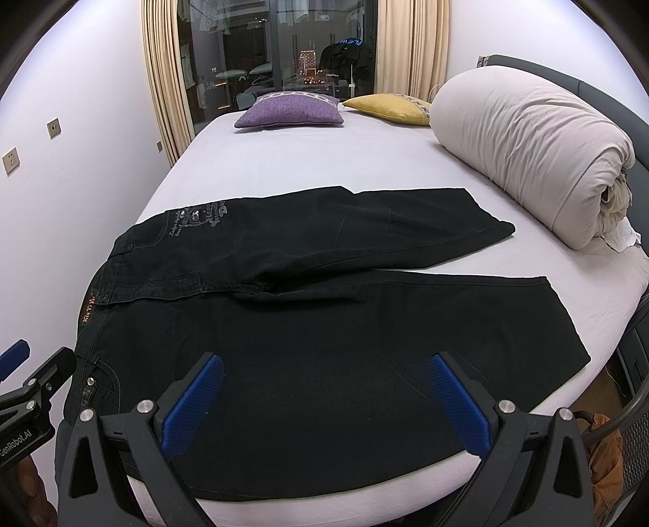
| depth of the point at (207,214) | 390 mm |
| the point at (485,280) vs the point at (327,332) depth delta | 58 mm |
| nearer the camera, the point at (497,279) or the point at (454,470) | the point at (454,470) |
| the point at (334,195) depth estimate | 422 mm |
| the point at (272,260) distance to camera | 289 mm |
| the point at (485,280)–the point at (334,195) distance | 285 mm |
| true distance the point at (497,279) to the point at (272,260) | 325 mm |
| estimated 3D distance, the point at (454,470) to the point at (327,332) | 197 mm |
